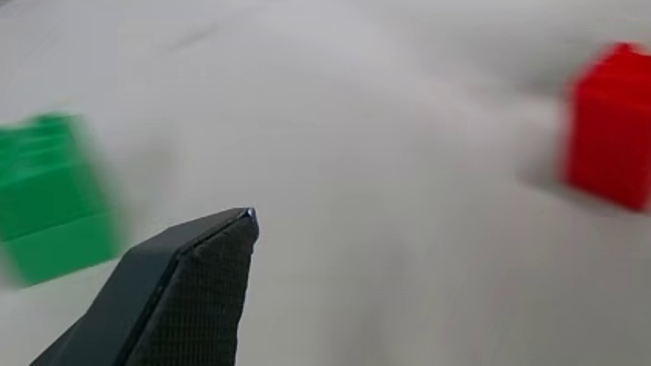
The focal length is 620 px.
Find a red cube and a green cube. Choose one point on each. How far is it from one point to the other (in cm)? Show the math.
Red cube: pixel (628, 123), depth ≈ 17.5 cm
Green cube: pixel (39, 199), depth ≈ 16.4 cm
Difference in the image plane ≈ 16.4 cm
Depth difference = 17.5 - 16.4 = 1.1 cm
Total distance = √(difference in the image plane² + depth difference²) = √(16.4² + 1.1²) = 16.4 cm
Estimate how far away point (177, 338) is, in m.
0.07
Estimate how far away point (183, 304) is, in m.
0.07
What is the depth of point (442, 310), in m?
0.16
